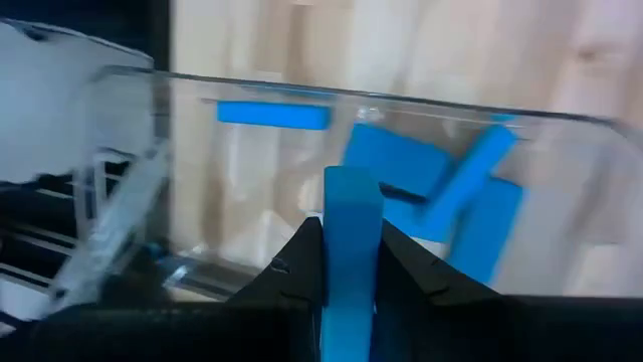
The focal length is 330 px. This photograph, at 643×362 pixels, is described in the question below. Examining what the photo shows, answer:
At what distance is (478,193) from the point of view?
202mm

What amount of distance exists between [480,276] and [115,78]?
32.3 centimetres

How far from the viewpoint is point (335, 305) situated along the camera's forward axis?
86 mm

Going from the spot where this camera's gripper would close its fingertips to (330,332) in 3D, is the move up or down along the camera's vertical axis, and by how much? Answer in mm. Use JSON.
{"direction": "down", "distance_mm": 23}

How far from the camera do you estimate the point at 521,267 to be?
0.743 ft

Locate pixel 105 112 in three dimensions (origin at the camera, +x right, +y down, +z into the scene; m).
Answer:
(-0.189, -0.059, 0.285)

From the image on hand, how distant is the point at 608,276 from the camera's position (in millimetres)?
213

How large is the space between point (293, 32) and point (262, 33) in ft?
0.079

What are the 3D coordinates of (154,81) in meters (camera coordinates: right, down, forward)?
(-0.139, -0.081, 0.270)

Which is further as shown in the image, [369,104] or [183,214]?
[183,214]

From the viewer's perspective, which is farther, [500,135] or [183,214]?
[183,214]

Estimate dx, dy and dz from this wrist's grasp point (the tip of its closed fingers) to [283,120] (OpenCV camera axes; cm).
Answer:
(-3.5, -5.8, 10.9)

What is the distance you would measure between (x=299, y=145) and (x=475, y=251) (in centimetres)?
14.2

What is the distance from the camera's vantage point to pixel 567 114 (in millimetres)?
198

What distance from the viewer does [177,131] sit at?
27.5 centimetres

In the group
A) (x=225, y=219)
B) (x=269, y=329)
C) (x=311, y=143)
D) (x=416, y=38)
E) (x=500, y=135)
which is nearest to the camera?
(x=269, y=329)

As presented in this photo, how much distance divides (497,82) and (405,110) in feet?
0.192

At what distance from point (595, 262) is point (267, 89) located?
0.836ft

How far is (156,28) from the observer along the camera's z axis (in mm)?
258

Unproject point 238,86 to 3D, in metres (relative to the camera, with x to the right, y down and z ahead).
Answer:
(-0.063, -0.071, 0.251)

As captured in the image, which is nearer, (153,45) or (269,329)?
(269,329)

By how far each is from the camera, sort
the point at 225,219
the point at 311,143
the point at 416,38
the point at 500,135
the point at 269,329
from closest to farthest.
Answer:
1. the point at 269,329
2. the point at 500,135
3. the point at 416,38
4. the point at 311,143
5. the point at 225,219

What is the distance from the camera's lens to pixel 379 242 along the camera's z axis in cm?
8.5

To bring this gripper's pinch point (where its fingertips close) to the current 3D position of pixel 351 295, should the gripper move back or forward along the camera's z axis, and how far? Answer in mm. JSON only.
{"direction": "back", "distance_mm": 23}

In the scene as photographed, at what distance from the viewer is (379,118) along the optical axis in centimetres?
22.8

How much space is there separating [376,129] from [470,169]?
60 mm

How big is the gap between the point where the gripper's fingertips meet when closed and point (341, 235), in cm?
2.9
